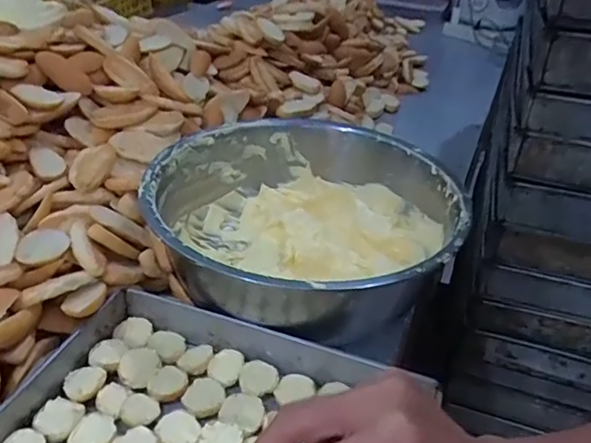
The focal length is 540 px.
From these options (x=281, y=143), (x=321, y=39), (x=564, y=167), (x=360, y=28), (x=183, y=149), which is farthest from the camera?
(x=360, y=28)

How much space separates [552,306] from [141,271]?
1.780 feet

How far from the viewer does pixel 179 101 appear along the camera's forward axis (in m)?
0.831

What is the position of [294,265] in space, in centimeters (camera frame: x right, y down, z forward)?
(-0.1, 5.6, 69.9)

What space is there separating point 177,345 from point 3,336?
17.0 cm

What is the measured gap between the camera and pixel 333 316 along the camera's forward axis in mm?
604

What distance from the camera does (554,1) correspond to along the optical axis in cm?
61.4

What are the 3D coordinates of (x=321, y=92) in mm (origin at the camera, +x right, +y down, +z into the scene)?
(51, -255, 1068)

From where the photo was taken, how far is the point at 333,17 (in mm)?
1232

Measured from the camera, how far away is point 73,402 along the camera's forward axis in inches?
20.49

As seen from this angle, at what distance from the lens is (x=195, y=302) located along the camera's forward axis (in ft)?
2.028

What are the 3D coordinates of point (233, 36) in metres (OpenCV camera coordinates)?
(-0.117, -0.348, 1.014)

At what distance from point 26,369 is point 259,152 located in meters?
0.428

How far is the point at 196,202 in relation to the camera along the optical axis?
0.759 m

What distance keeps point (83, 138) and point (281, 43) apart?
0.499 metres

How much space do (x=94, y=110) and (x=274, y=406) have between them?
1.600 ft

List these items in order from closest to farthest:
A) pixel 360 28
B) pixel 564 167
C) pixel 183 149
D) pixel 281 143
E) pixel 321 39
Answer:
pixel 564 167 → pixel 183 149 → pixel 281 143 → pixel 321 39 → pixel 360 28

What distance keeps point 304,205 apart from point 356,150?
11.4 cm

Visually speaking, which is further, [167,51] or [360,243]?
[167,51]

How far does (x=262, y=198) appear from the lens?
81.2cm

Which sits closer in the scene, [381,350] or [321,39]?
[381,350]

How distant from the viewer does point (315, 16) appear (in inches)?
46.13
